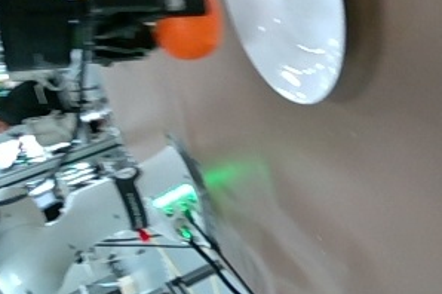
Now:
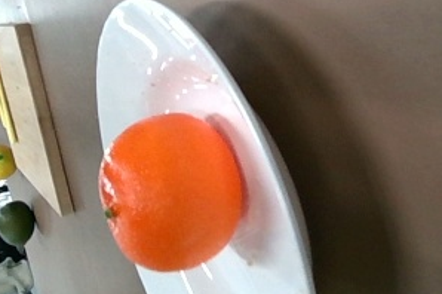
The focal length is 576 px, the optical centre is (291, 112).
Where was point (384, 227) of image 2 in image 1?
out of view
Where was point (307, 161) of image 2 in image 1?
out of view
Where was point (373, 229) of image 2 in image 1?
out of view
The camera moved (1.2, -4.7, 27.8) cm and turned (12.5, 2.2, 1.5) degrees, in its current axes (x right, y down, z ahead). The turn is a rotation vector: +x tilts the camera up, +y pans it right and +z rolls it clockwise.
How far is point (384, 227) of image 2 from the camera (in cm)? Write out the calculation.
Same point in image 1: out of view, so can't triangulate
Depth by eye ~ 20.3 cm
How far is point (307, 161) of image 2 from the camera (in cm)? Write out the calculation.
Same point in image 1: out of view, so can't triangulate
Depth by eye ~ 23.4 cm
